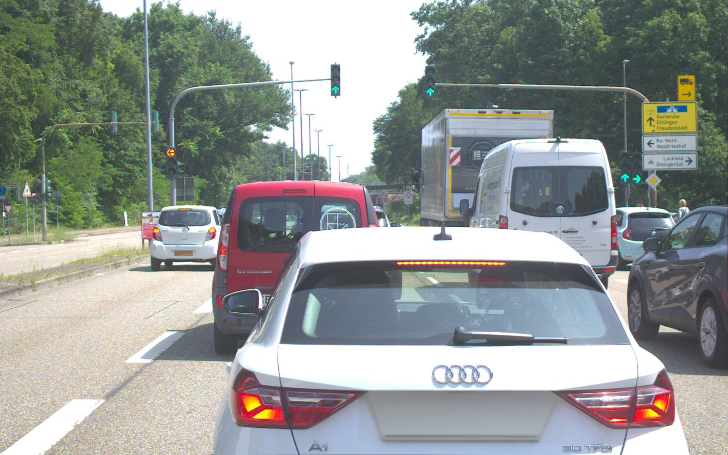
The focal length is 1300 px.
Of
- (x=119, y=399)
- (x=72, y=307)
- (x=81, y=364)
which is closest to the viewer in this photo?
(x=119, y=399)

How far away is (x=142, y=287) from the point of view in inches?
945

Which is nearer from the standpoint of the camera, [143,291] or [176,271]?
[143,291]

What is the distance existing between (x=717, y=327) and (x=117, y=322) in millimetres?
7972

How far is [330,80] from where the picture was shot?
47473 mm

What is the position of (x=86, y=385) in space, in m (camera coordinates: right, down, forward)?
(-2.30, 1.36, 10.89)

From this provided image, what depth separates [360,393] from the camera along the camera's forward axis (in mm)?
4287

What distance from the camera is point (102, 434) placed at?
28.2 feet

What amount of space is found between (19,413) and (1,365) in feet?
9.94

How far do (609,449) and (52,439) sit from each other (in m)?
5.03

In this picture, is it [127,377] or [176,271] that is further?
[176,271]

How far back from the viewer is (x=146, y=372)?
11.8m

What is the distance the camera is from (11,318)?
1741cm

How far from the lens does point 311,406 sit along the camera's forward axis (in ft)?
14.4

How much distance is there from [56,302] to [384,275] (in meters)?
16.2

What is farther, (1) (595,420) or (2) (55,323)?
(2) (55,323)

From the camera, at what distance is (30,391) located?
34.8ft

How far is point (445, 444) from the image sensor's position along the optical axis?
4160 mm

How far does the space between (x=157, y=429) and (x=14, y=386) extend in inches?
106

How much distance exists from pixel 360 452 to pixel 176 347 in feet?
32.2

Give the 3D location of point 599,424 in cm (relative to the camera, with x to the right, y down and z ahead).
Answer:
(79, 66, 430)

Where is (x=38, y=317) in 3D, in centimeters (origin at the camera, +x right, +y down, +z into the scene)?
(-437, 127, 1757)

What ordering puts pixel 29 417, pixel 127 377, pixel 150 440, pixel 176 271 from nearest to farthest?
pixel 150 440, pixel 29 417, pixel 127 377, pixel 176 271
